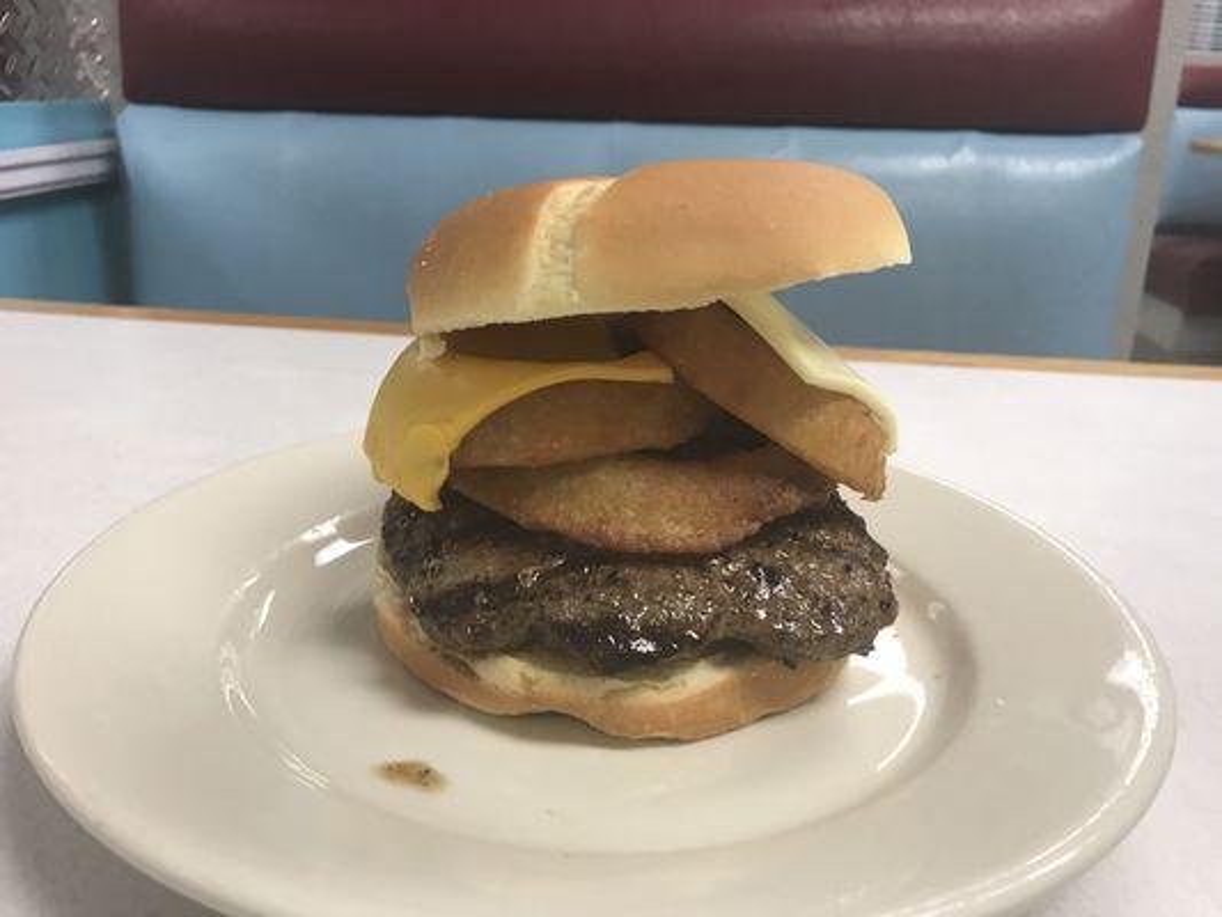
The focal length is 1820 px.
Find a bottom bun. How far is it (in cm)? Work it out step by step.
Position in the image: (608, 695)
Endpoints: (384, 640), (819, 691)
Apparent size = √((819 − 384)² + (691 − 640)²) = 438 px
True size ≈ 9.1 cm
Distance = focal length × true size ÷ apparent size = 1820 × 9.1 ÷ 438 = 37.8 cm
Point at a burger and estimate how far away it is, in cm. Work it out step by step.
Position in the image: (636, 450)
Endpoints: (567, 711), (709, 161)
Apparent size = √((709 − 567)² + (711 − 161)²) = 568 px
True size ≈ 11.9 cm
Distance = focal length × true size ÷ apparent size = 1820 × 11.9 ÷ 568 = 38.1 cm
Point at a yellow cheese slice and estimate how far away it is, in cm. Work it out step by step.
Position in the image: (461, 404)
Endpoints: (365, 443), (652, 354)
Apparent size = √((652 − 365)² + (443 − 354)²) = 300 px
True size ≈ 6.4 cm
Distance = focal length × true size ÷ apparent size = 1820 × 6.4 ÷ 300 = 38.8 cm
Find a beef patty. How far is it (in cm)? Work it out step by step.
Position in the image: (640, 594)
Endpoints: (397, 581), (893, 599)
Apparent size = √((893 − 397)² + (599 − 581)²) = 496 px
True size ≈ 10.3 cm
Distance = focal length × true size ÷ apparent size = 1820 × 10.3 ÷ 496 = 37.8 cm
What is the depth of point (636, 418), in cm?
38.8
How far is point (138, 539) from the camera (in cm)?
41.1
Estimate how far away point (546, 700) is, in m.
0.376
